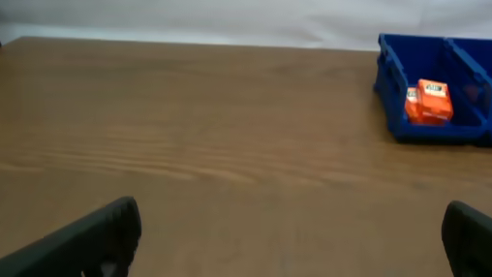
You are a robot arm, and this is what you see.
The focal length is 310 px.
(1) Forward distance along the tool axis, fingertips to the orange boxes at (x=429, y=102)?
Solution: Around 27.4 cm forward.
(2) Can you confirm the tray at (x=437, y=130) lies to the right of the end effector? (Y/N)
Solution: Y
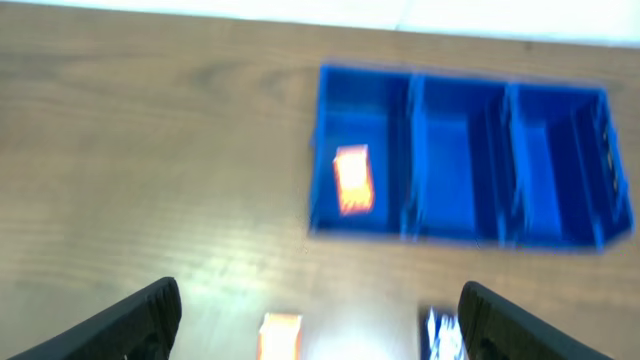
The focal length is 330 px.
(3) Forward distance along the tool axis, fingertips to the orange candy?
Solution: Around 23.0 cm forward.
(4) Can you confirm the tray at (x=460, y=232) lies to the right of the end effector? (Y/N)
Solution: Y
